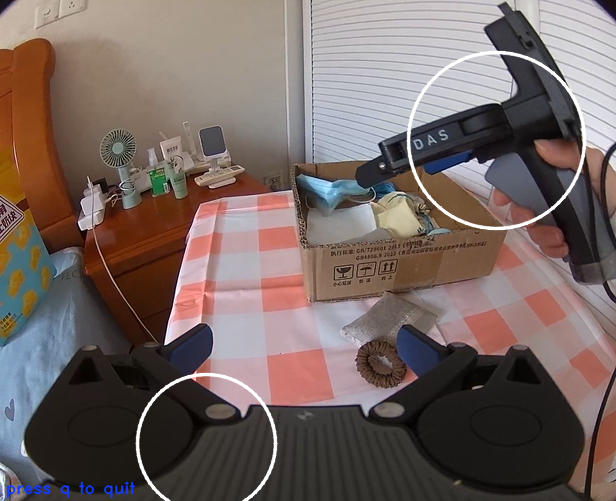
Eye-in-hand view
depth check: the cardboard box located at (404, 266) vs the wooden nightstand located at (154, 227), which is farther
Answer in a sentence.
The more distant is the wooden nightstand.

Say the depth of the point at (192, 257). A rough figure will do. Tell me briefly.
Roughly 39 centimetres.

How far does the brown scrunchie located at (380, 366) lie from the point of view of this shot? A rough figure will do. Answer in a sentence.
It's 24 centimetres away.

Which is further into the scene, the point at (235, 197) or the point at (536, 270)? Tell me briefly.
Looks like the point at (235, 197).

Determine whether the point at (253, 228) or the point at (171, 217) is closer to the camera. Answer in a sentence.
That's the point at (253, 228).

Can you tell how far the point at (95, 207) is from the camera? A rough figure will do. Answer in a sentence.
It's about 58 centimetres away.

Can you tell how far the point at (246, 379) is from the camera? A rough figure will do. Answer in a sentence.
I'd say 25 centimetres.

